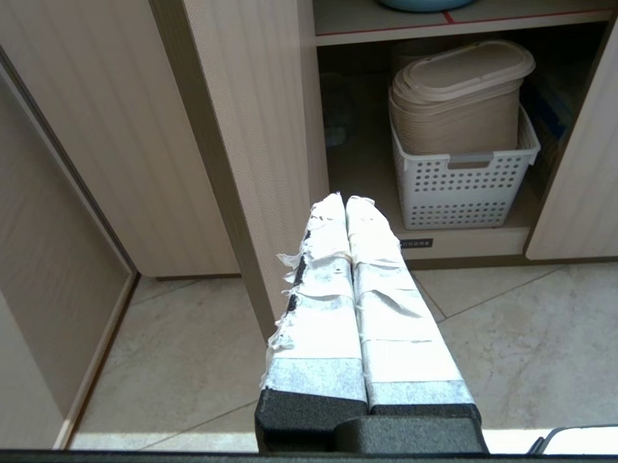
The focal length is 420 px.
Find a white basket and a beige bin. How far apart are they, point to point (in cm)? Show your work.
White basket: pixel (456, 187), depth: about 81.5 cm
Beige bin: pixel (453, 94), depth: about 69.6 cm
Gap across the image: about 14.9 cm
Depth gap = 81.5 - 69.6 = 11.9 cm
Straight-line distance = sqrt(gap across the image^2 + depth gap^2) = sqrt(14.9^2 + 11.9^2) = 19.1 cm
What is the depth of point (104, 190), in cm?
77.7
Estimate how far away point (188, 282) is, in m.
0.948
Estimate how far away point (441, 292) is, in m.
0.881
